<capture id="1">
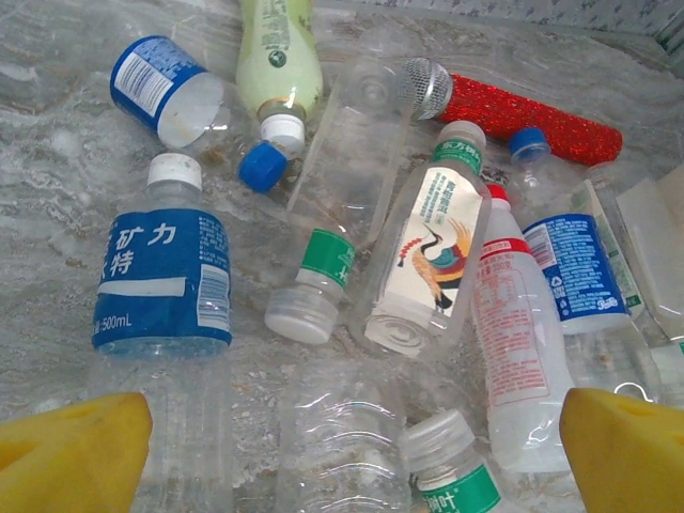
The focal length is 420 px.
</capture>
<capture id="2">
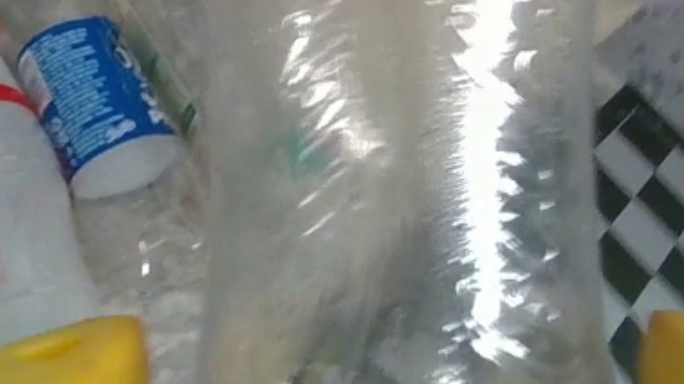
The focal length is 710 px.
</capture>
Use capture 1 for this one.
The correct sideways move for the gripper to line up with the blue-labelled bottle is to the left.
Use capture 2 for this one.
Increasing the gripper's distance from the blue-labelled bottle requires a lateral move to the right.
